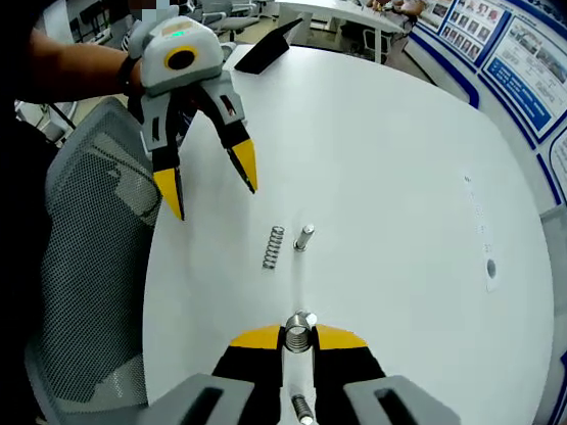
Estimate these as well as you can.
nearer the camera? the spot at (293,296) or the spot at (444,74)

The spot at (293,296)

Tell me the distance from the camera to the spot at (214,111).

~19 centimetres

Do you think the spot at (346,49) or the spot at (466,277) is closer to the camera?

The spot at (466,277)

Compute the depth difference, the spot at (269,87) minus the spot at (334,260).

~15 centimetres

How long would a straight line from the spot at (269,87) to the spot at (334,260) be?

~38 centimetres

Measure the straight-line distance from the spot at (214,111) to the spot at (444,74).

~330 centimetres

